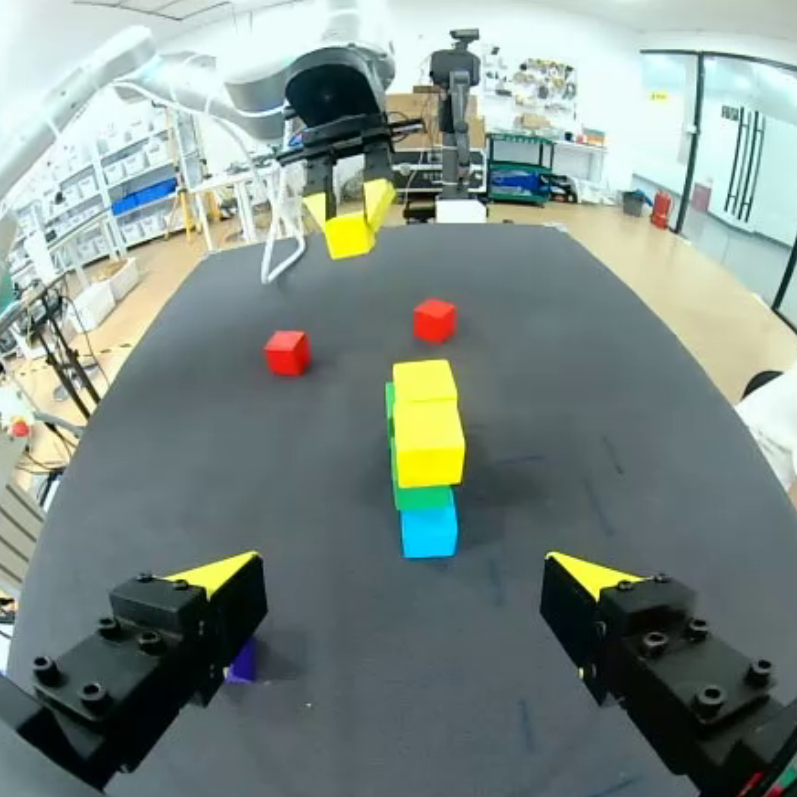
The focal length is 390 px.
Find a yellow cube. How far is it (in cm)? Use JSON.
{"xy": [428, 428], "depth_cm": 17.4}
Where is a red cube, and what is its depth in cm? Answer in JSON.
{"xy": [435, 318], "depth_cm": 35.3}
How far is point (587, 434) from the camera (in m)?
0.285
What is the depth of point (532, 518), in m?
0.237
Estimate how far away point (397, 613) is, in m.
0.197
